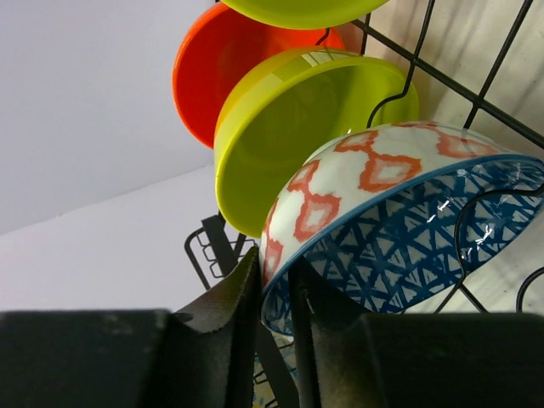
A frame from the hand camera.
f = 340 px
the surface at [47, 100] ↔ the surface at [365, 260] distance: 50.0 cm.
farther from viewpoint the surface at [53, 305] vs the surface at [47, 100]: The surface at [53, 305].
direct distance the surface at [421, 262]–the surface at [207, 299]: 12.1 cm.
farther from camera (the surface at [277, 91] vs the surface at [207, 299]): The surface at [277, 91].
farther from camera (the surface at [26, 105] vs the surface at [421, 262]): The surface at [26, 105].
